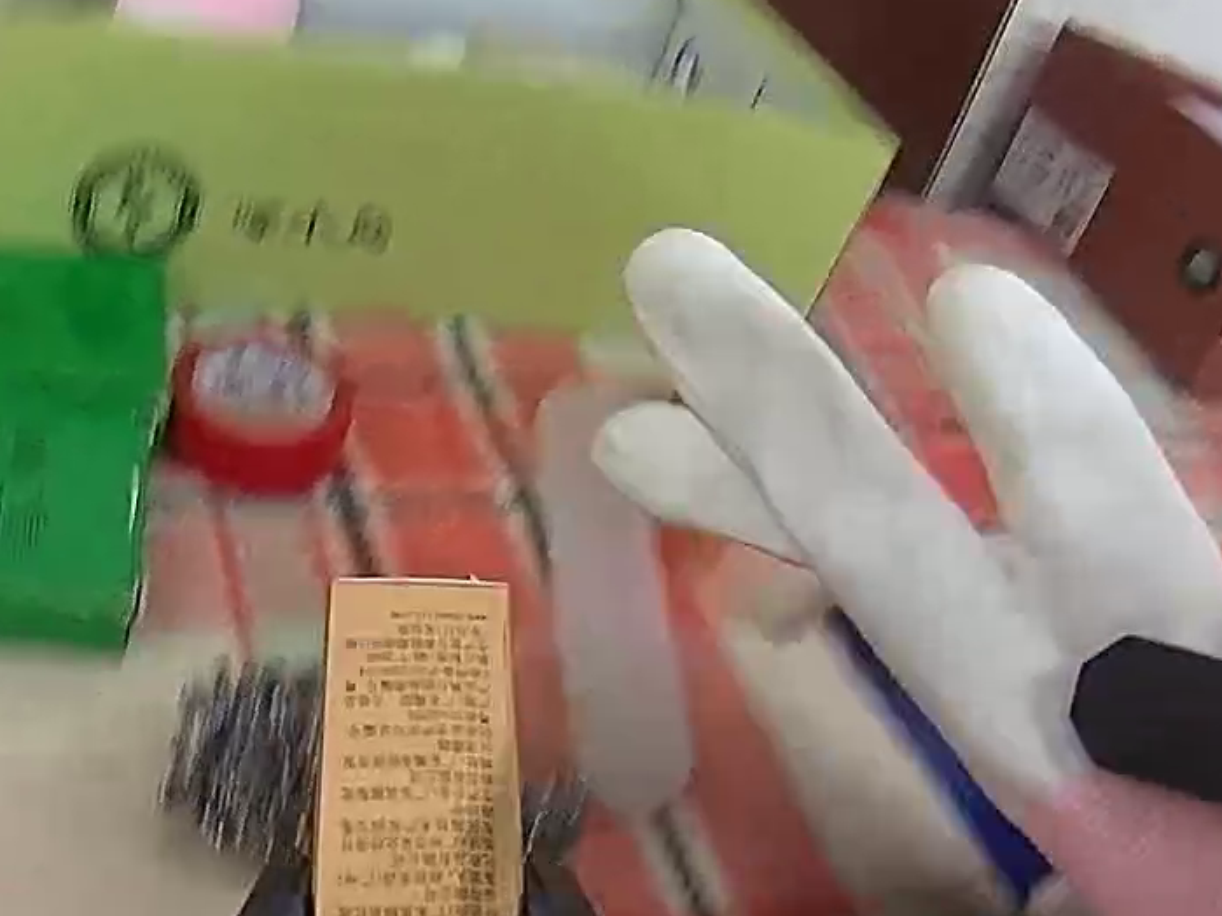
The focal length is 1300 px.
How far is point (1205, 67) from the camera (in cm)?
62.3
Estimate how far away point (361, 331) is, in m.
0.378
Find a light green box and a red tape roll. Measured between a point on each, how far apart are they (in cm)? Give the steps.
Light green box: at (500, 88), depth ~ 33.1 cm
Red tape roll: at (257, 420), depth ~ 31.1 cm
Gap across the image ~ 11.1 cm
Depth gap = 33.1 - 31.1 = 2.0 cm
Distance = sqrt(gap across the image**2 + depth gap**2) = sqrt(11.1**2 + 2.0**2) = 11.3 cm
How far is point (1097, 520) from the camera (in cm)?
17.3
